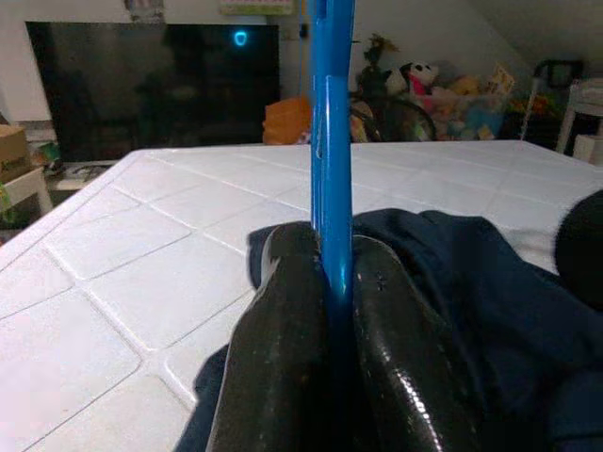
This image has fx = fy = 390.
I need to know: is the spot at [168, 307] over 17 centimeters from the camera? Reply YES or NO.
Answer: YES
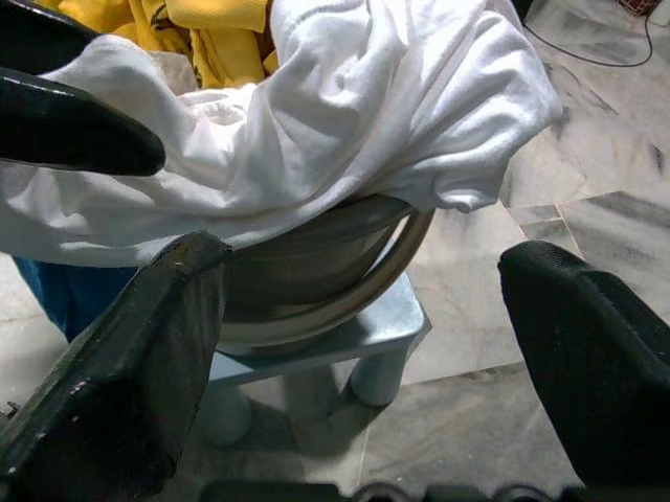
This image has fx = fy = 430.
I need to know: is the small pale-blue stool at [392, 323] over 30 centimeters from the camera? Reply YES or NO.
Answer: YES
